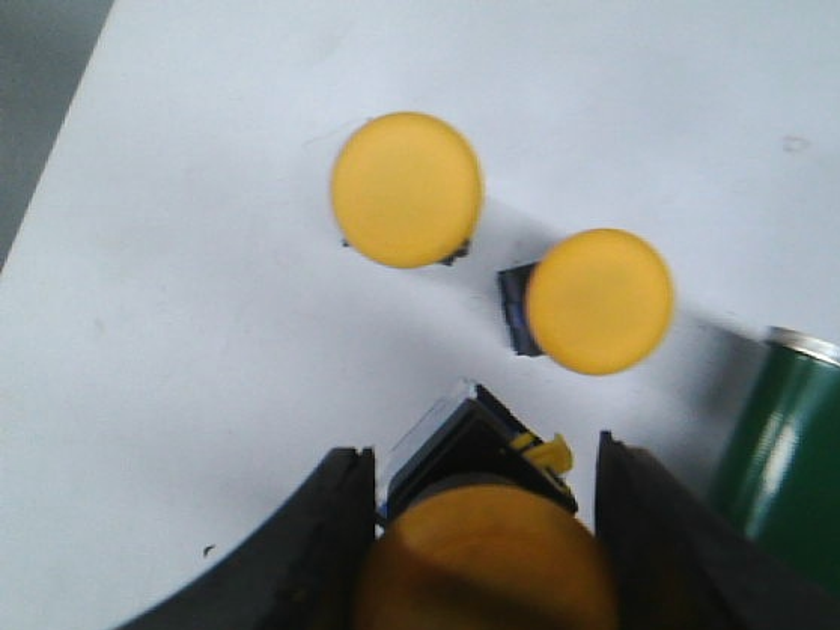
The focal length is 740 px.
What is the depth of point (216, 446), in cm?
25.3
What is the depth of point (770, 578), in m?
0.081
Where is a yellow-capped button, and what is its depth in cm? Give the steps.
Location: (407, 180)
Edge pixels: (392, 115), (422, 264)
Apparent size = √((422 − 392)² + (264 − 115)²) = 152 px
True size ≈ 3.6 cm
Depth = focal length × true size ÷ apparent size = 740 × 3.6 ÷ 152 = 17.5 cm
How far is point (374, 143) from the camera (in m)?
0.176
